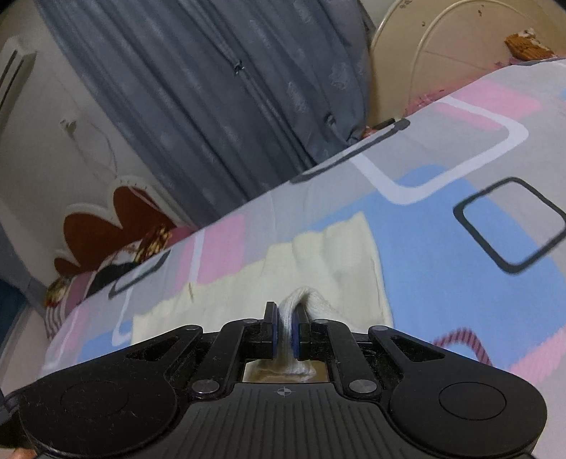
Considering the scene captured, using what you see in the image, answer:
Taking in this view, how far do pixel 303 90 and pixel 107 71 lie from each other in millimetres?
968

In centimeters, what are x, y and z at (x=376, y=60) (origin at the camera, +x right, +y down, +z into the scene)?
(43.8, -80.2, 101.3)

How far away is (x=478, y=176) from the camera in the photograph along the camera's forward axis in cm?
24.7

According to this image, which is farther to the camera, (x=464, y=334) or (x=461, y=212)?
(x=461, y=212)

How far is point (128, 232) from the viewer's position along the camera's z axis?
1466 mm

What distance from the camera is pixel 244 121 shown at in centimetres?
120.8

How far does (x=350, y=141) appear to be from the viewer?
116.1 centimetres

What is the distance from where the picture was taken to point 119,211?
139.6 cm

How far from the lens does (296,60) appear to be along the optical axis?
99.2 centimetres

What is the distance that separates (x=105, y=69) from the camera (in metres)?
0.908

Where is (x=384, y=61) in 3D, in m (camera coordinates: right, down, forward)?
(0.477, -0.808, 1.013)

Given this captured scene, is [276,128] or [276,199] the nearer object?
[276,199]

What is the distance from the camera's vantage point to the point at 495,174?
0.231 m

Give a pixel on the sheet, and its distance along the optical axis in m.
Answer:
(446, 254), 0.214 m

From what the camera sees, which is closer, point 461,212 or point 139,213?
point 461,212

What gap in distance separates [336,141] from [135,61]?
1052 mm

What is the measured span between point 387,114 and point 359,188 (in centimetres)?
103.7

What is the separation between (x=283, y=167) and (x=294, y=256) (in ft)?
3.555
